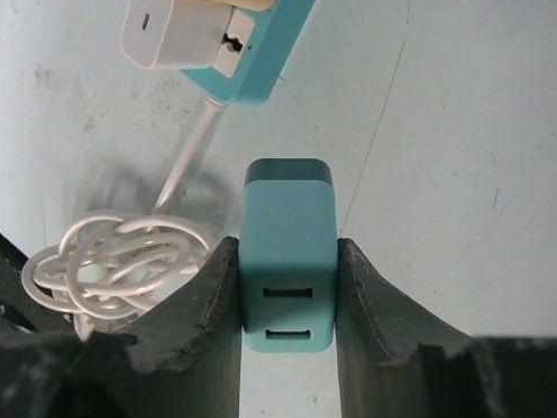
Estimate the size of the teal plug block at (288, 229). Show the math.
Physical span ≈ 5.4 cm
Opposite edges: (288, 160), (288, 351)
Span in the image = 351 - 160 = 191 px
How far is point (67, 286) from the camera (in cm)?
32.2
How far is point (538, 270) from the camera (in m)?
0.225
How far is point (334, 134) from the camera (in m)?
0.269
